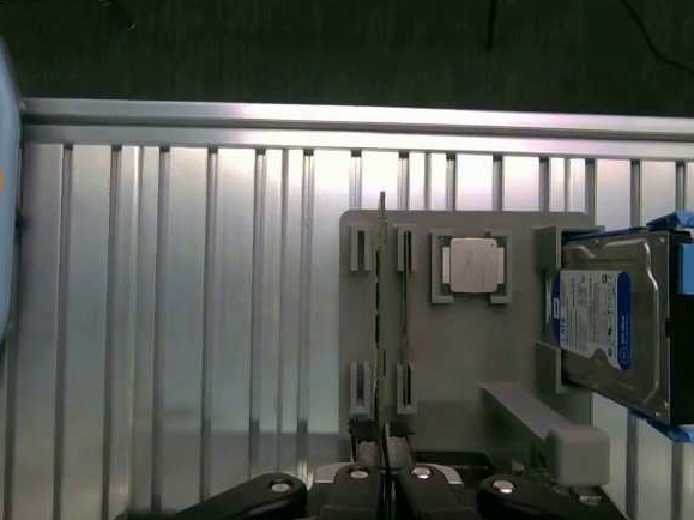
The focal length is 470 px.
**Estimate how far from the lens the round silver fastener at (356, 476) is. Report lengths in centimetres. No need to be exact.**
Approx. 11 cm.

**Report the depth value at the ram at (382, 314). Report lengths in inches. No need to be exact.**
Approx. 15 in.

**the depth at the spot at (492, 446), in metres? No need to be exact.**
Approx. 0.38 m.

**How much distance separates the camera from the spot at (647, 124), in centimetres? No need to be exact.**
Approx. 40 cm.

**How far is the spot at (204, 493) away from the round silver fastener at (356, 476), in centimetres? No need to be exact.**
Approx. 33 cm.

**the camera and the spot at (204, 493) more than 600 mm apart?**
No.

